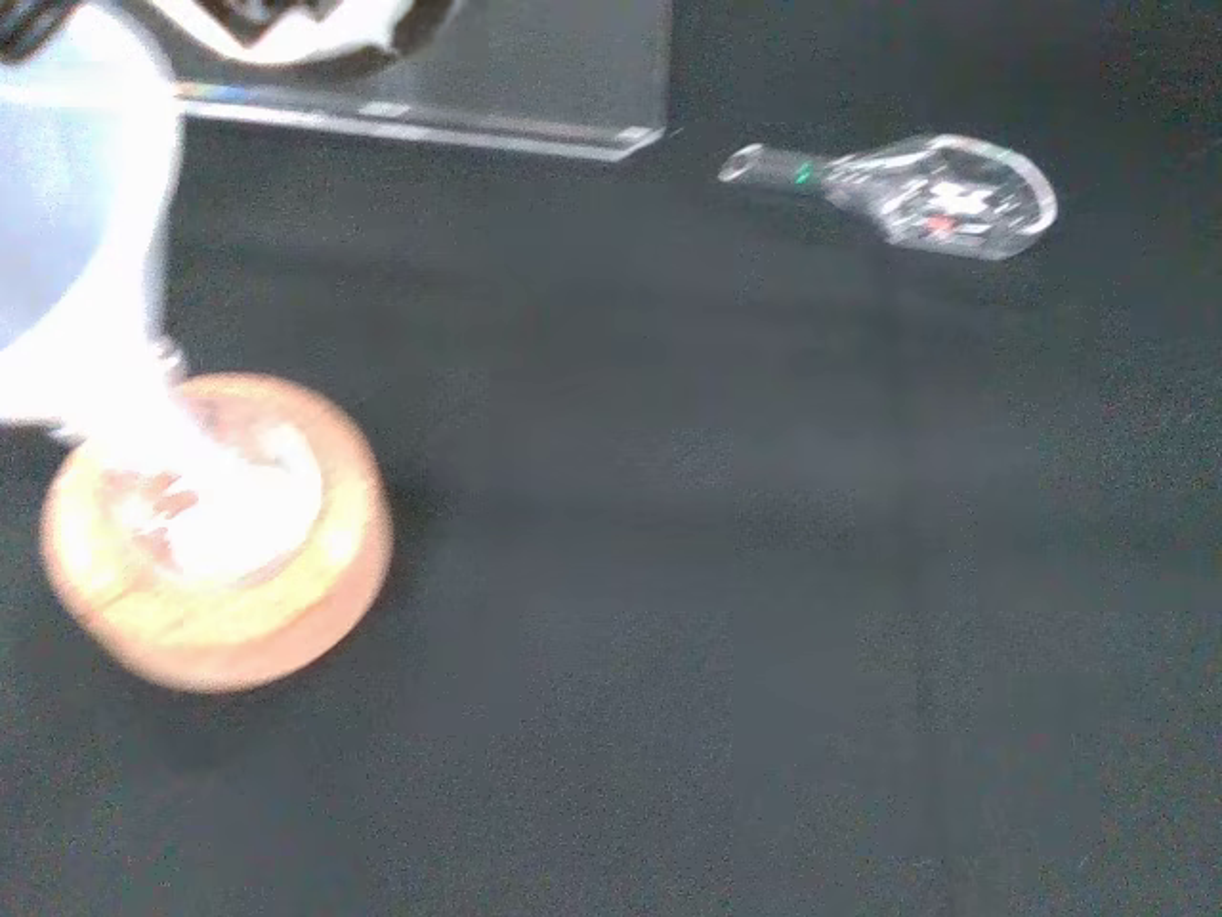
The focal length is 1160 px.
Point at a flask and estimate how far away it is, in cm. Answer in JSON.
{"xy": [917, 186], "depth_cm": 39.2}
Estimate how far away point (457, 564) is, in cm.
32.6
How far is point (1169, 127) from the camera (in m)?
0.437
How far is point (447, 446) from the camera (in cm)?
34.4
